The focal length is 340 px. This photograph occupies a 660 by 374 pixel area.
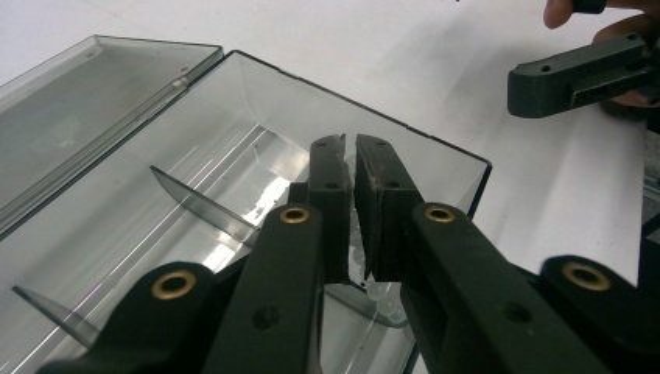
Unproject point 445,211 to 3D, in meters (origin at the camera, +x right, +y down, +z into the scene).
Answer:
(0.027, 0.006, 0.078)

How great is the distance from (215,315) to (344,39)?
217 millimetres

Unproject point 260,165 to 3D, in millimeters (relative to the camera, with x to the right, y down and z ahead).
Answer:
(-34, -10, 171)

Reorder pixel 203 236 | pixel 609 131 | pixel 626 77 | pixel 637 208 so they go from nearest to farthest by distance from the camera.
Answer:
pixel 626 77 < pixel 203 236 < pixel 637 208 < pixel 609 131

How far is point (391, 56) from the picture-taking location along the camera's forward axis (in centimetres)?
22.7

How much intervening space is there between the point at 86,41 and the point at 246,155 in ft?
0.483

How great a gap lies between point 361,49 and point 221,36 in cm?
9.6

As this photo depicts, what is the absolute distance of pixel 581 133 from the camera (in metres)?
0.199

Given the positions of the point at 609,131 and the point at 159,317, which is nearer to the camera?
the point at 159,317

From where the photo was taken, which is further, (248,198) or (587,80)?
(248,198)

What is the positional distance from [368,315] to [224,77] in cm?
12.0

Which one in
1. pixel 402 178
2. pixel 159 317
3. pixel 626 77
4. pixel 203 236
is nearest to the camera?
pixel 159 317

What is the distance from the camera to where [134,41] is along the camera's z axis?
221 millimetres

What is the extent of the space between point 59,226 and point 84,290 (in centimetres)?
3.1

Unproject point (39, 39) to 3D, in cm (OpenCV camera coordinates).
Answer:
(-18.7, -9.5, 21.6)

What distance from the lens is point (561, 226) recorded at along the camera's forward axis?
164mm

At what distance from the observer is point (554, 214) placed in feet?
0.551

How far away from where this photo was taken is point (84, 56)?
0.687 feet

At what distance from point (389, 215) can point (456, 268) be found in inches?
1.01

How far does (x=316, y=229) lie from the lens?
2.82 inches

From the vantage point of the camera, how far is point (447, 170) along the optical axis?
0.446ft

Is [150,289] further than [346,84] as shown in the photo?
No

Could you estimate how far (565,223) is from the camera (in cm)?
16.5
